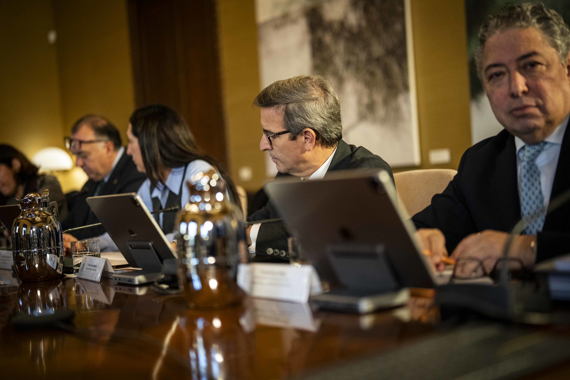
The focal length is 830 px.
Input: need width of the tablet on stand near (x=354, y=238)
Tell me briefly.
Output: Approximately 1.0 feet.
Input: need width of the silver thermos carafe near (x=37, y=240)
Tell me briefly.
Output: Approximately 0.4 feet.
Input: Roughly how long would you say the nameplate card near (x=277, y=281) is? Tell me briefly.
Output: About 0.5 feet.
